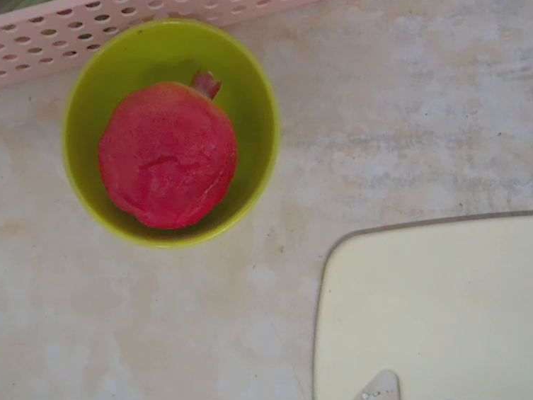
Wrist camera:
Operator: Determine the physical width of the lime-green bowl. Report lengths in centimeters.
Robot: roughly 10.9 centimetres
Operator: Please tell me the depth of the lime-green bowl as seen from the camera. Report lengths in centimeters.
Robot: roughly 26.1 centimetres
